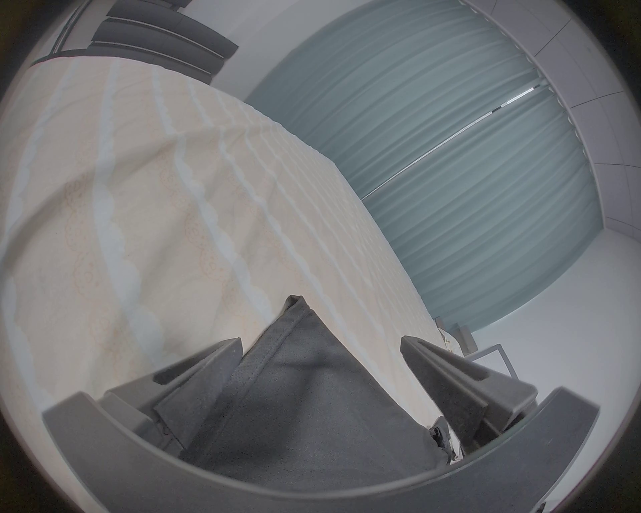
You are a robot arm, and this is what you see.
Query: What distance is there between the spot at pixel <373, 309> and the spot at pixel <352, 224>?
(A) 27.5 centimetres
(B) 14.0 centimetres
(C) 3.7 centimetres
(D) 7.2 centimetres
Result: (A)
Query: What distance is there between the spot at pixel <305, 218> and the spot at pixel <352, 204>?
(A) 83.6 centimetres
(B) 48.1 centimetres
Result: (B)
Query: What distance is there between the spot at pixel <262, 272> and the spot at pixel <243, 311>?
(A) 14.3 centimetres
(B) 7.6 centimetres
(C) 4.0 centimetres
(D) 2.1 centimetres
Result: (C)
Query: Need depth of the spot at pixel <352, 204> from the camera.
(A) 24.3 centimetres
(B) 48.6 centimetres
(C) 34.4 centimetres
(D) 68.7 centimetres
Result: (D)
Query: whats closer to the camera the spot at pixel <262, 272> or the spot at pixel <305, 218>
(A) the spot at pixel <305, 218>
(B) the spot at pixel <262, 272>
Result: (B)
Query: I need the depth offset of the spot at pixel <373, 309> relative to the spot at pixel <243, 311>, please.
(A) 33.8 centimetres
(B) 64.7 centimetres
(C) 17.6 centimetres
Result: (C)
